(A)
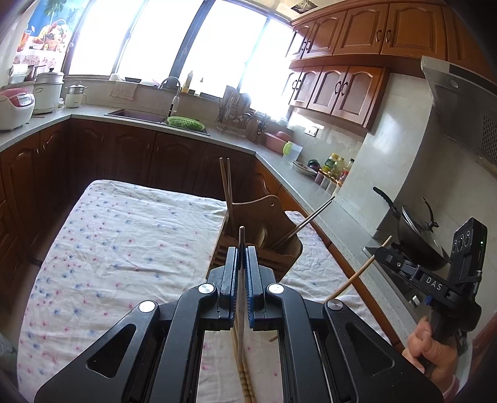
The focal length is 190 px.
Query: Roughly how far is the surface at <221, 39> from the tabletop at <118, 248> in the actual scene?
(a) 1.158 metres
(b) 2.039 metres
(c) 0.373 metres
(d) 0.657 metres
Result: (b) 2.039 metres
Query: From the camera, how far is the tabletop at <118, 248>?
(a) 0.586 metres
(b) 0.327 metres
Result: (b) 0.327 metres
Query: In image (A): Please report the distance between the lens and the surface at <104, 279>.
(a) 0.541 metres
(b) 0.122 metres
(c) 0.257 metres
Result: (c) 0.257 metres
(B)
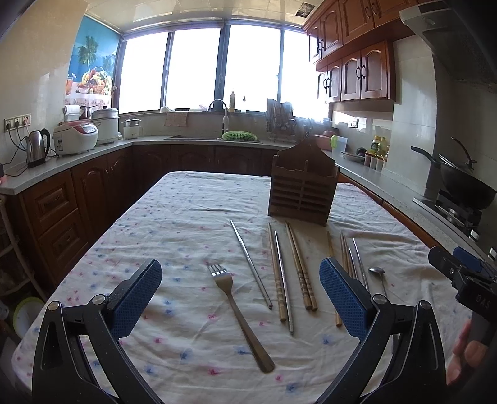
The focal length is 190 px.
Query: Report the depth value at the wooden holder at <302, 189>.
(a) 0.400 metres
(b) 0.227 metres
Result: (a) 0.400 metres
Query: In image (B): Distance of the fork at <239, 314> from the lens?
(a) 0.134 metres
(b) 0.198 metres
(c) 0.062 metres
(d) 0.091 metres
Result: (b) 0.198 metres
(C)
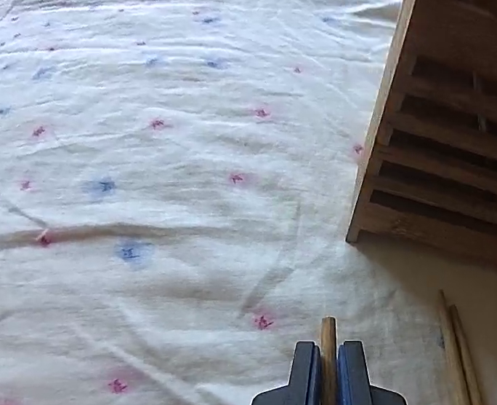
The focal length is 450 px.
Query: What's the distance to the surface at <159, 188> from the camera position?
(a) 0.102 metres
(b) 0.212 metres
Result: (b) 0.212 metres
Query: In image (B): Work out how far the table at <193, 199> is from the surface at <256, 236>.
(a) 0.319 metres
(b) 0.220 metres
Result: (b) 0.220 metres
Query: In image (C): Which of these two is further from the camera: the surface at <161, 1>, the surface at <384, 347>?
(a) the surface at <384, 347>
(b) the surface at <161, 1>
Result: (b) the surface at <161, 1>
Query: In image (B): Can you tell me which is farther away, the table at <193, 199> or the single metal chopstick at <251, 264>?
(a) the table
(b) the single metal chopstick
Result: (a) the table
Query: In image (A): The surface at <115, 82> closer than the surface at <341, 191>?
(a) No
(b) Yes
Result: (a) No
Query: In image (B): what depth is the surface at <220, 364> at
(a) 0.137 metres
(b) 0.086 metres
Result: (a) 0.137 metres
